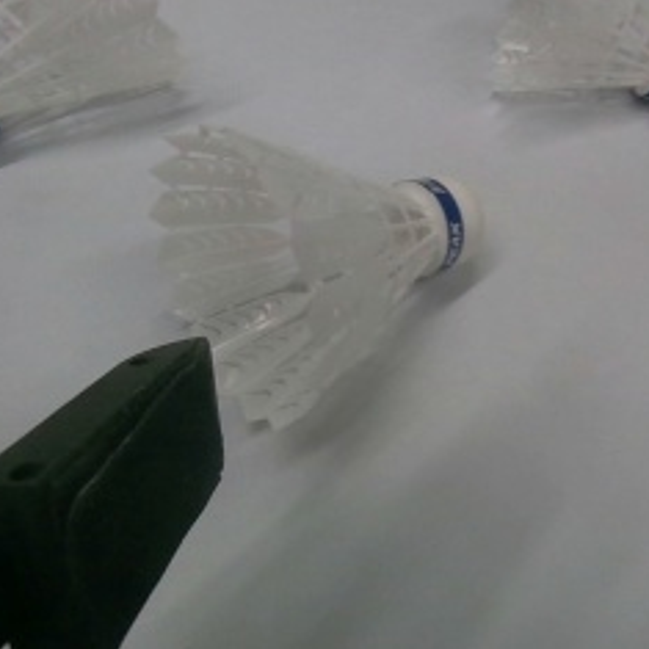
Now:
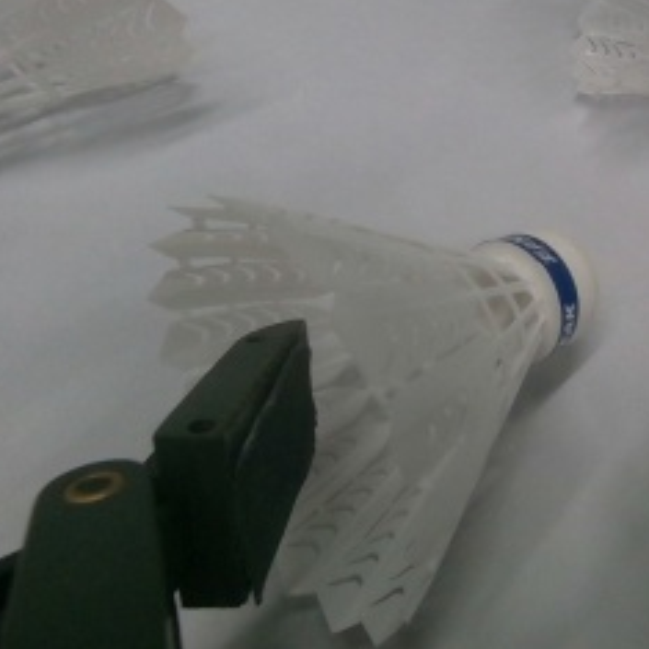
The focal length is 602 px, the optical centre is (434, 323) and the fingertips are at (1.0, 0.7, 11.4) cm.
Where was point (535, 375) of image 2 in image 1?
[439, 291]
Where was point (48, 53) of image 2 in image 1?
[75, 63]
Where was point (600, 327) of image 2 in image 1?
[492, 257]
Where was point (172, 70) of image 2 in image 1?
[168, 78]
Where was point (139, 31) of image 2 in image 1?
[143, 46]
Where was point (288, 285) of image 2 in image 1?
[250, 211]
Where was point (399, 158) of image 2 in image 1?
[345, 141]
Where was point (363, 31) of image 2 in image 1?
[321, 49]
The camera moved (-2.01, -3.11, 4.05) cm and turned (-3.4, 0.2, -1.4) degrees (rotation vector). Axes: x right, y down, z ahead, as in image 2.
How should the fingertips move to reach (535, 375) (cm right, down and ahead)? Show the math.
In image 1: (439, 291)
Lens distortion: small
Without the rotation = (439, 291) rotated by (3.4, -0.2, 1.4) degrees = (438, 255)
Shift in y = 255 - 375 = -120 px
Pixels from centre = 255 - 323 = -68 px
Depth = (focal length * move down - pixels from centre * move ahead) / shift = (602 * (-3.11) - (-68) * 4.05) / (-120) = (-1872.22 - (-275.4)) / (-120) = -1596.82 / (-120) = 13.3 cm
Right of the camera = (x - centre x) * depth / focal length = (535 - 434) * 13.3 / 602 = 2.2 cm
Down from the camera = (y - centre y) * depth / focal length = (375 - 323) * 13.3 / 602 = 1.1 cm
From the fingertips = (right, down, depth) - fingertips = (2.2, 1.1, 13.3) - (1.0, 0.7, 11.4) = (1.2, 0.4, 1.9) cm
Between the fingers? no
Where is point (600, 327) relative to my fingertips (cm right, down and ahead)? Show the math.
In image 1: (492, 257)
Lens distortion: small
Without the rotation = (492, 257) rotated by (3.4, -0.2, 1.4) degrees = (492, 222)
Shift in x = 492 - 600 = -108 px
Pixels from centre = 492 - 434 = 58 px
Depth = (focal length * move right - pixels from centre * move ahead) / shift = (602 * (-2.01) - 58 * 4.05) / (-108) = (-1210.02 - 234.9) / (-108) = -1444.92 / (-108) = 13.4 cm
Right of the camera = (x - centre x) * depth / focal length = (600 - 434) * 13.4 / 602 = 3.7 cm
Down from the camera = (y - centre y) * depth / focal length = (327 - 323) * 13.4 / 602 = 0.1 cm
From the fingertips = (right, down, depth) - fingertips = (3.7, 0.1, 13.4) - (1.0, 0.7, 11.4) = (2.7, -0.6, 2.0) cm
Between the fingers? no
